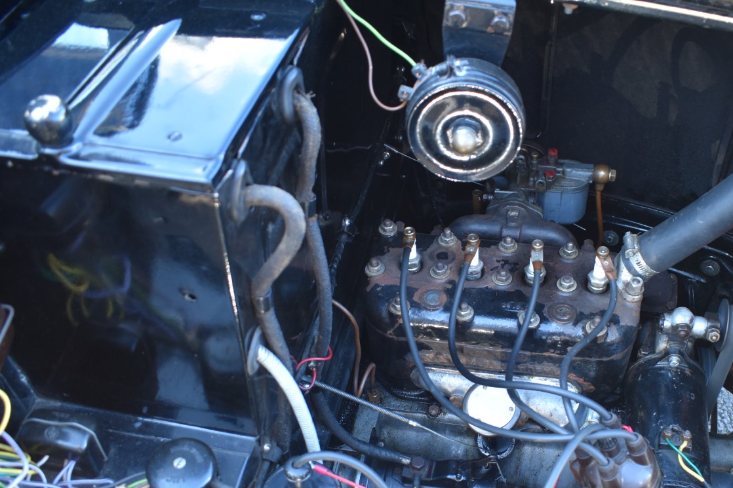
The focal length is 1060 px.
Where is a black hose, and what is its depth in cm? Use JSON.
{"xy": [312, 224], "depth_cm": 126.7}
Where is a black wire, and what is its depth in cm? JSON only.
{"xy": [478, 378], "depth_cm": 142.3}
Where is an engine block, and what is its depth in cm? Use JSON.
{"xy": [498, 314], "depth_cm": 148.5}
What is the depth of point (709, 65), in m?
1.55
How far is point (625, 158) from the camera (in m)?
1.72
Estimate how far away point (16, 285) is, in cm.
118.4
